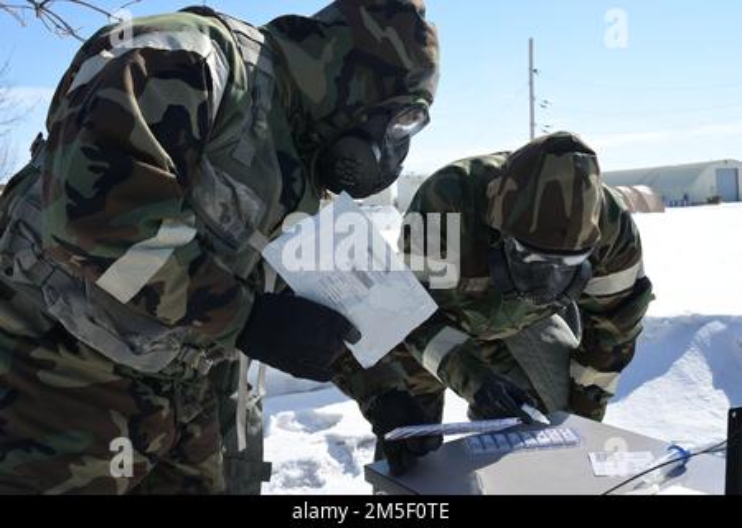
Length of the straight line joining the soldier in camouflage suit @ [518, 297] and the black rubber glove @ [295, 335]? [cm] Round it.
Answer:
108 cm.
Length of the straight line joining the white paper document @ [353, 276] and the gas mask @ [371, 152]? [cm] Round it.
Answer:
26 cm.
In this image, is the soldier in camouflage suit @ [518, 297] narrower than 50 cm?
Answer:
No.
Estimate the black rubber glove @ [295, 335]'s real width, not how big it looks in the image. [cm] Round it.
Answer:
11 cm.
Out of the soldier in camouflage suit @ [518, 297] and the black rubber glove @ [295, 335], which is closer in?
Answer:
The black rubber glove.
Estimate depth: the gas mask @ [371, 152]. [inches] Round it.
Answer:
74 in.
